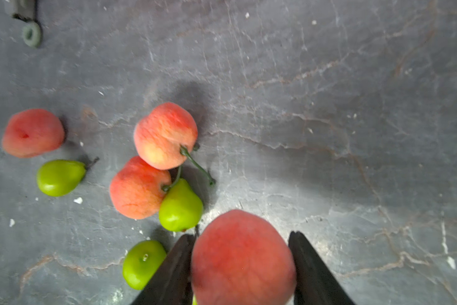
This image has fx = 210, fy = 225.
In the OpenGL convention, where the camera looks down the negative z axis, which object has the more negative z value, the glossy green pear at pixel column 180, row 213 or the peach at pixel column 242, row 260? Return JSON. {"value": "the glossy green pear"}
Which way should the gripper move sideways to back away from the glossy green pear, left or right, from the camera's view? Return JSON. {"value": "right"}
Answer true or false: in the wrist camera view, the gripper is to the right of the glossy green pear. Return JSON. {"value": "true"}
